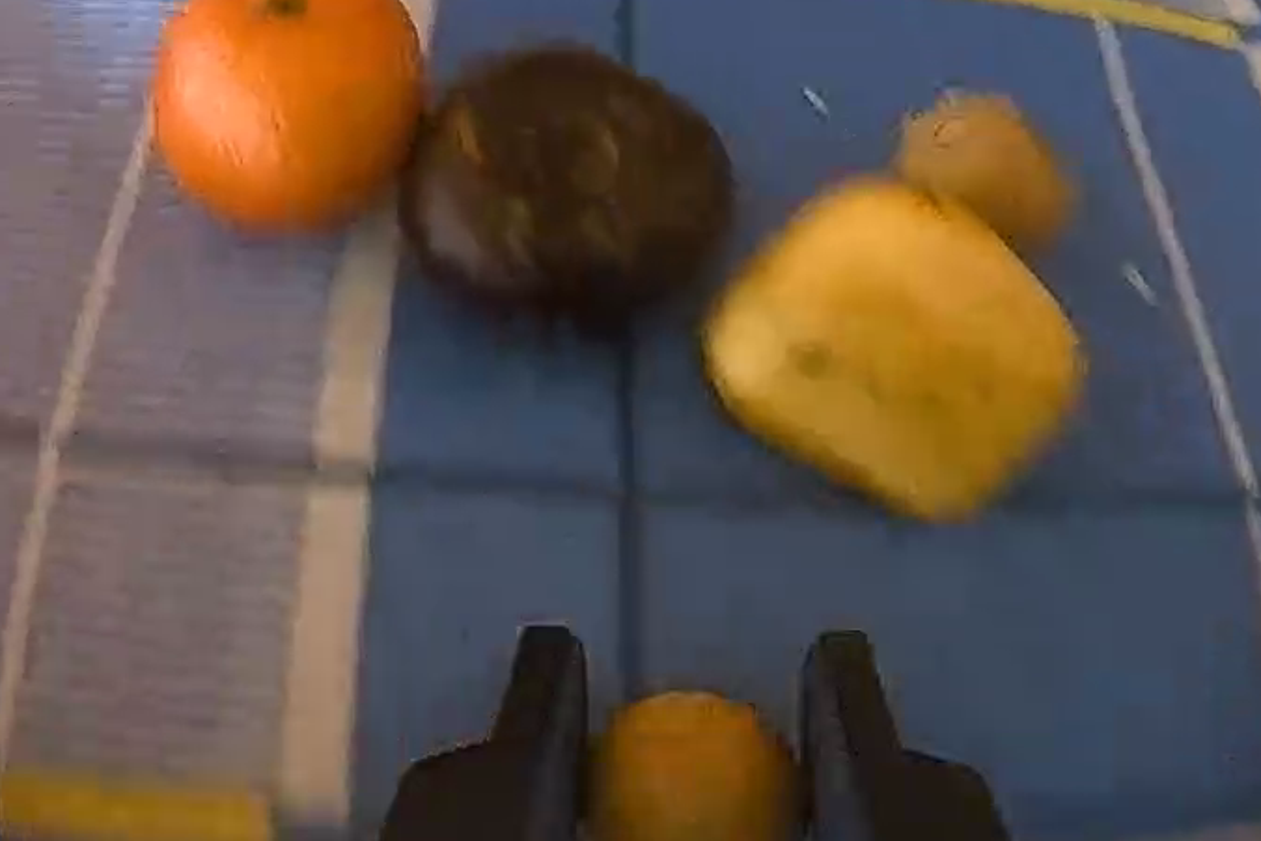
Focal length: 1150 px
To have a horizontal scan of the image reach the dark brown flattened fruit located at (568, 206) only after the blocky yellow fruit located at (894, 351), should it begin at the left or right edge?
right
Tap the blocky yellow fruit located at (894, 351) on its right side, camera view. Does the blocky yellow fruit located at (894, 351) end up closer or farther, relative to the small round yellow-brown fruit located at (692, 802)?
closer
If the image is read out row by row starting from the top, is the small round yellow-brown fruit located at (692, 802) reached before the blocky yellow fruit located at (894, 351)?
no
